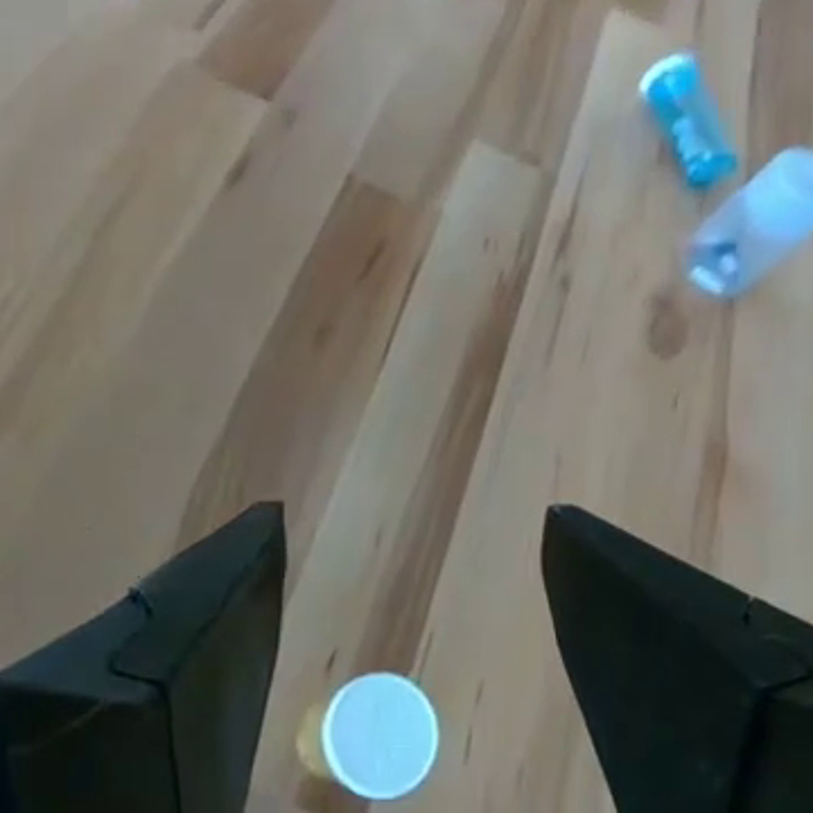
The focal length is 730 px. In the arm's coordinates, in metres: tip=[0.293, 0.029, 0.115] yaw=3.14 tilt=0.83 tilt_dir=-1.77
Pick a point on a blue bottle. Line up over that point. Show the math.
Blue bottle: pixel (669, 89)
Where the gripper would land: (303, 662)
Offset right in the image ~ 0.170 m
Offset up in the image ~ 0.273 m
Image right, in the arm's axes = (cos(yaw), sin(yaw)) = (cos(3.14), sin(3.14)) = (-1.000, 0.002)
Image up, in the arm's axes = (-sin(yaw), cos(yaw)) = (-0.002, -1.000)
Move = offset right * image right + offset up * image up = 0.170 * (-1.000, 0.002) + 0.273 * (-0.002, -1.000) = (-0.171, -0.273) m
Target = tip + move = (0.293, 0.029) + (-0.171, -0.273) = (0.122, -0.244) m
Length of the move = sqrt((-0.171)**2 + (-0.273)**2) = 0.322 m
Lined up to begin with (within 0.02 m)? 0.322 >= 0.02, so no
